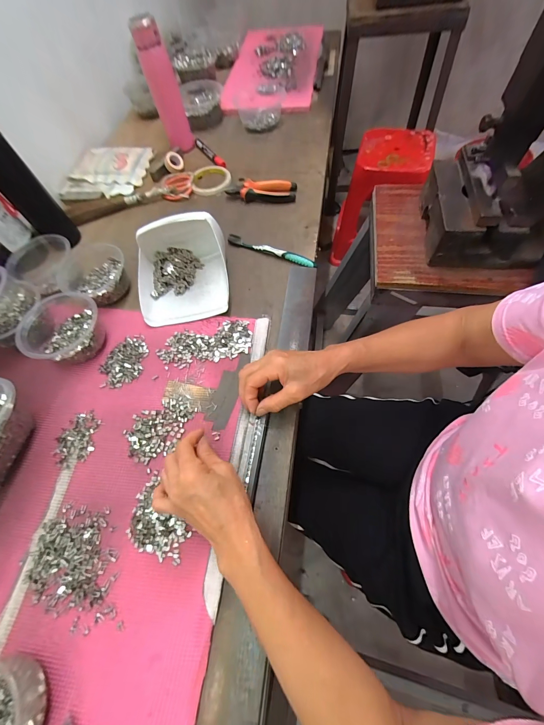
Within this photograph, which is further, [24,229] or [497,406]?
[24,229]

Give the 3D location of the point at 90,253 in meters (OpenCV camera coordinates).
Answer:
(-0.328, -0.196, 0.519)

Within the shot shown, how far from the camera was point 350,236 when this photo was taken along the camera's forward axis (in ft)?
4.259

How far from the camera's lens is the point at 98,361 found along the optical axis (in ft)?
1.489

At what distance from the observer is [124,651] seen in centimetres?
29.4

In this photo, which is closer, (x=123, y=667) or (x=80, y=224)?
(x=123, y=667)

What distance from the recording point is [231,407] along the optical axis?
1.330 feet

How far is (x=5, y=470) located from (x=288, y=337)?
1.374 ft

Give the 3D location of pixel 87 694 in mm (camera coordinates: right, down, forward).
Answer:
(-181, 324, 281)

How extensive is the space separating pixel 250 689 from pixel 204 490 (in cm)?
20.0

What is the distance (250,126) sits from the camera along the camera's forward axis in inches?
29.46

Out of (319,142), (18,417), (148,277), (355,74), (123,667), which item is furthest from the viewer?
(355,74)

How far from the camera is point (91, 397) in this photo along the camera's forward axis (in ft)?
1.405

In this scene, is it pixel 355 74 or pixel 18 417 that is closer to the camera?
pixel 18 417

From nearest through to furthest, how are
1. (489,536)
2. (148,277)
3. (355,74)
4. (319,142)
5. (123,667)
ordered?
(489,536), (123,667), (148,277), (319,142), (355,74)

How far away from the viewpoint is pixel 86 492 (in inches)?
14.55

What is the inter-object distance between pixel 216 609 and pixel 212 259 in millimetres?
510

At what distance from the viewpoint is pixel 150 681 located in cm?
28.2

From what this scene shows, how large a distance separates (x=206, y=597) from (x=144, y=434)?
0.203 m

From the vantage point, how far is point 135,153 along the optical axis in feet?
2.353

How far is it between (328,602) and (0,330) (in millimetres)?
1027

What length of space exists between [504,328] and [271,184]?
1.704 ft

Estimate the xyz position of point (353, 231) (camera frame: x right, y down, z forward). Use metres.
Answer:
(0.362, -0.580, 1.277)
